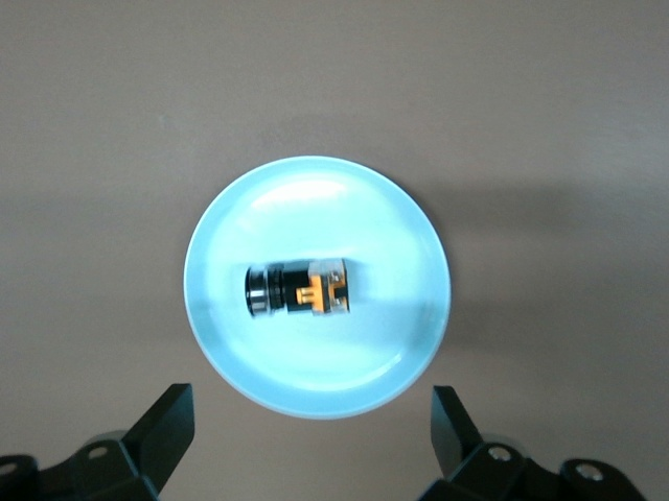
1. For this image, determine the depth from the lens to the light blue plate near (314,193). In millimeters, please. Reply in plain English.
The camera is 274 mm from the light blue plate near (314,193).
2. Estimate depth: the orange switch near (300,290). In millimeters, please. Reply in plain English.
257 mm or so.
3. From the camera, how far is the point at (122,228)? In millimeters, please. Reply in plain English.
It's roughly 305 mm from the lens.
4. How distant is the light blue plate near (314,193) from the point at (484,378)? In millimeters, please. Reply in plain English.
Approximately 181 mm.
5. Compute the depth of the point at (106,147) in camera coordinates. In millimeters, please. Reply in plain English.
The depth is 296 mm.
